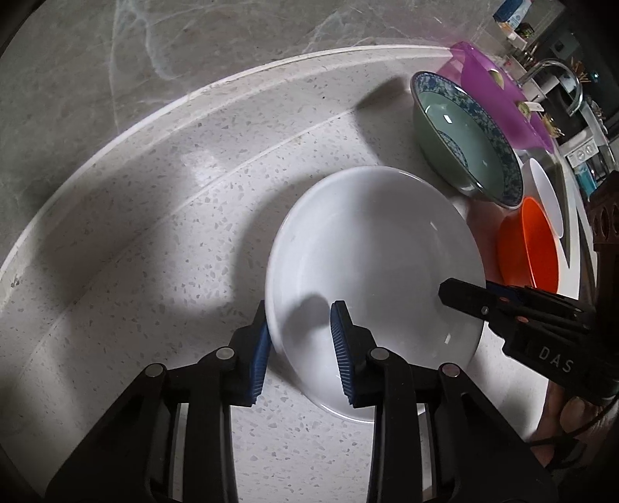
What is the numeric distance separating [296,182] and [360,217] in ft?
0.163

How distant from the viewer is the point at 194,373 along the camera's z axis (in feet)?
0.224

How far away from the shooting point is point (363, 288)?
14.2cm

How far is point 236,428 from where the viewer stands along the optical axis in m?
0.119

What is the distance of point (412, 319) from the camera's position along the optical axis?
14.3cm

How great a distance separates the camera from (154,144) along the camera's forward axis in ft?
0.281

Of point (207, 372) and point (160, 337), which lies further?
point (160, 337)

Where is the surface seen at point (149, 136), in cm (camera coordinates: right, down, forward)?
(-7.1, -5.5, 8.2)

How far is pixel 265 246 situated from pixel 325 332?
0.206ft

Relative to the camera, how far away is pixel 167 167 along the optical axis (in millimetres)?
104

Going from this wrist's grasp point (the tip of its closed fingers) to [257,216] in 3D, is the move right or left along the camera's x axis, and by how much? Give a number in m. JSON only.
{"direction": "left", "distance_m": 0.030}

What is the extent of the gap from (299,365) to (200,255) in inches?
3.34

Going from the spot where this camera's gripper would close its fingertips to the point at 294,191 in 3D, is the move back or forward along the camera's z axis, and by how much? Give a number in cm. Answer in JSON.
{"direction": "forward", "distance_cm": 2.7}

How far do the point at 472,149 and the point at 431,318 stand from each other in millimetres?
204

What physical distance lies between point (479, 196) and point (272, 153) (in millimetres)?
172

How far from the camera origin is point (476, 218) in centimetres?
20.0

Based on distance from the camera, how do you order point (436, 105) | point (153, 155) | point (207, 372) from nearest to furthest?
1. point (207, 372)
2. point (153, 155)
3. point (436, 105)

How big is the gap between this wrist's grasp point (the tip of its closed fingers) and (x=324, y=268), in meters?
0.031

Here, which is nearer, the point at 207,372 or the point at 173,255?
the point at 207,372

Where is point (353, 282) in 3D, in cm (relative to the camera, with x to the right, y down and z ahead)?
(2.9, 1.5, 14.1)

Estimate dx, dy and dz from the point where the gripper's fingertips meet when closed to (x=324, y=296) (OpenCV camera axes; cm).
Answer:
(1.1, -1.3, 0.2)

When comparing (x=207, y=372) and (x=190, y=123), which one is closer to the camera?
(x=207, y=372)

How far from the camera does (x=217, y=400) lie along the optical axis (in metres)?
0.055

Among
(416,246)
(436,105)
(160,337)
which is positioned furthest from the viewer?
(436,105)

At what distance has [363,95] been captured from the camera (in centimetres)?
17.7

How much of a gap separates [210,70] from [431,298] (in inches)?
7.46

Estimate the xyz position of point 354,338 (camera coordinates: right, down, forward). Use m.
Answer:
(0.019, 0.031, 0.088)
